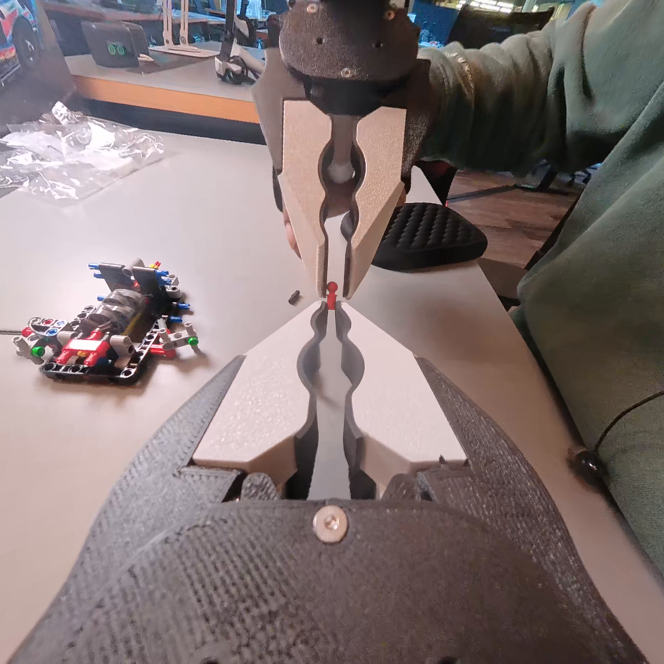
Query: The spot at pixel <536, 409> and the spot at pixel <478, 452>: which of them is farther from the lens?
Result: spot at pixel <536, 409>
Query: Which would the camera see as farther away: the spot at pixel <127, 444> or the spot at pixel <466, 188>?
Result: spot at pixel <466, 188>
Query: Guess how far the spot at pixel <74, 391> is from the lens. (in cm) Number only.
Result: 18.4
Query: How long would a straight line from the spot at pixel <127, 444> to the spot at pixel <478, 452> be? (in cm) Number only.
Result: 18.8
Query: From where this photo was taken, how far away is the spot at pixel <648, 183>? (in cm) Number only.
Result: 18.6
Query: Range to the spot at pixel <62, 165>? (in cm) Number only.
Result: 36.5
